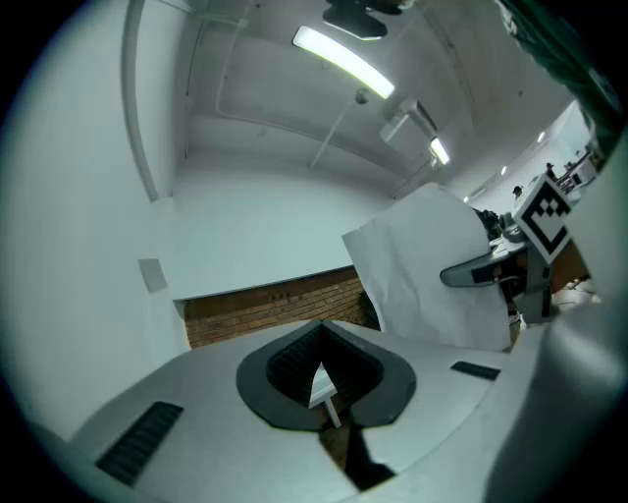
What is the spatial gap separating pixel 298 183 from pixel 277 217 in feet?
2.276

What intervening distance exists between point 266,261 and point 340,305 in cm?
86.8

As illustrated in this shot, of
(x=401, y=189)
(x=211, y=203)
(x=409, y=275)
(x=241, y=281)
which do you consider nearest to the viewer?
(x=409, y=275)

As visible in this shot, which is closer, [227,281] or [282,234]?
[227,281]

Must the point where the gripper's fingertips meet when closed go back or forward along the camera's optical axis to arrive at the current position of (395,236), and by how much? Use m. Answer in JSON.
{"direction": "forward", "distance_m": 0.105}

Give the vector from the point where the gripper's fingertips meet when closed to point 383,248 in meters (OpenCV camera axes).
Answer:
(0.102, -0.056, 0.120)

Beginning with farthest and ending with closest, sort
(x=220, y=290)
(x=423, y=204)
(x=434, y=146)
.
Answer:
(x=434, y=146) → (x=220, y=290) → (x=423, y=204)

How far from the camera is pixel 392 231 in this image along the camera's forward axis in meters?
0.218

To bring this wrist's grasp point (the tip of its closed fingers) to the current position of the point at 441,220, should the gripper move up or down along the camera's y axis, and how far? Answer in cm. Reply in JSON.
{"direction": "up", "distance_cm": 9.5}

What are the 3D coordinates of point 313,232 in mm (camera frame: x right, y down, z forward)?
(-24, -187, 1560)

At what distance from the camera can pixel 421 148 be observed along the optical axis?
1.876 metres

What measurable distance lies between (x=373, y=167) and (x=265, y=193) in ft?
7.048

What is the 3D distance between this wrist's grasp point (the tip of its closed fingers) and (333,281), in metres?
1.488

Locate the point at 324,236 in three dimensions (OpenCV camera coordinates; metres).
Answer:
(0.092, -0.149, 1.600)

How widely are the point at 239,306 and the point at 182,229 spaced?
78.3 cm

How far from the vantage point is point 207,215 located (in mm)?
1100

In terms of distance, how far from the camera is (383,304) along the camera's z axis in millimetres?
228

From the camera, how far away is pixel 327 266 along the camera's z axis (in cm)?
143.9

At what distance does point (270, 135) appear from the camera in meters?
1.520

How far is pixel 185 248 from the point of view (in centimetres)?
91.4

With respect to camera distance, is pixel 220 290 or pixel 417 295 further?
pixel 220 290

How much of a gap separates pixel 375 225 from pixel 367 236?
0.074ft

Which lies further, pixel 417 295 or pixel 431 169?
pixel 431 169

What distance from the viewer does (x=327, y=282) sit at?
152.6 centimetres

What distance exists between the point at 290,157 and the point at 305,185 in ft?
1.700

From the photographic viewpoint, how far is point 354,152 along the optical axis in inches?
82.89

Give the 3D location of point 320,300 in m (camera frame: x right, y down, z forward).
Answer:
(0.044, 0.490, 1.399)
